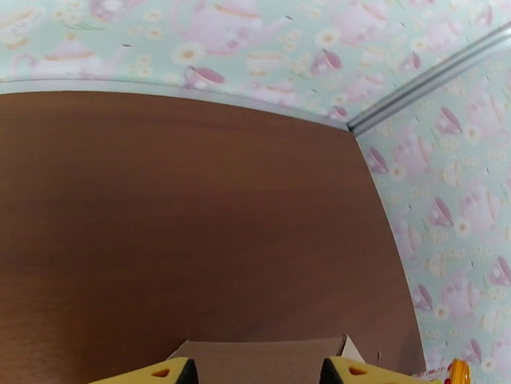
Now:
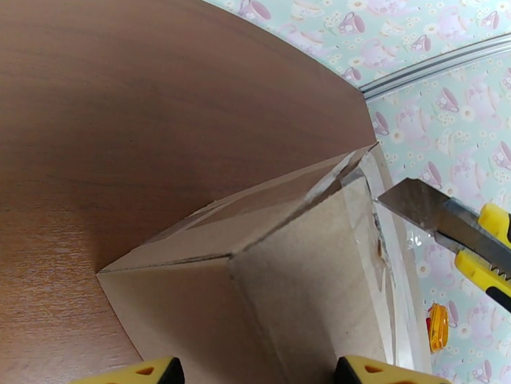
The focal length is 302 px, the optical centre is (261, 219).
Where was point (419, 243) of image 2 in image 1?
[434, 286]
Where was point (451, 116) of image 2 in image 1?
[454, 140]
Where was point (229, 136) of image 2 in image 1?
[193, 288]
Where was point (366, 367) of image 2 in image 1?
on the gripper
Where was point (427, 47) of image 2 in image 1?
[417, 65]
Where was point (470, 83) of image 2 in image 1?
[470, 96]
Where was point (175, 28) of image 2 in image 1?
[99, 155]
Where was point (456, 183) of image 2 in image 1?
[468, 217]
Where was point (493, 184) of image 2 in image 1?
[508, 212]
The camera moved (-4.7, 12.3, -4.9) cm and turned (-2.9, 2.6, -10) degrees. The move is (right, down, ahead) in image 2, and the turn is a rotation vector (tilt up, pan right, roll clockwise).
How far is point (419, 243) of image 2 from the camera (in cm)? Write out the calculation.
Same point in image 1: (434, 286)
Lens distortion: too large to triangulate
Depth by eye: about 62.6 cm
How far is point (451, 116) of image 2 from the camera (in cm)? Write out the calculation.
Same point in image 1: (454, 140)
Lens distortion: too large to triangulate
Depth by eye: about 55.6 cm
